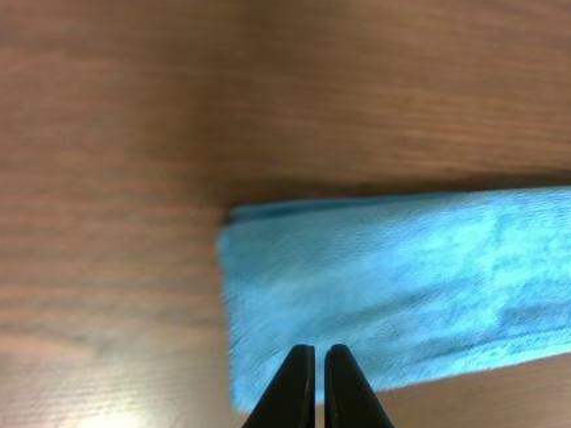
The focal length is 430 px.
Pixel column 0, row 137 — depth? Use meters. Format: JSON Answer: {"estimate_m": 0.199}
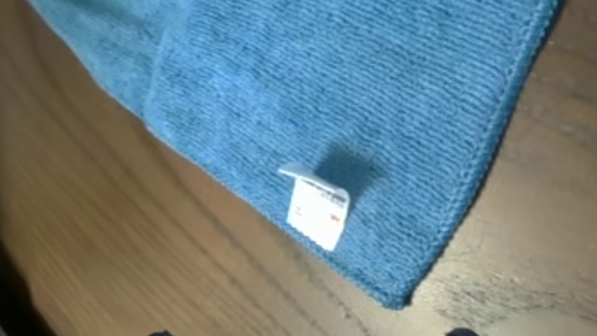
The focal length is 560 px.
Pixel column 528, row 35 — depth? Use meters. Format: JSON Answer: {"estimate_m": 0.144}
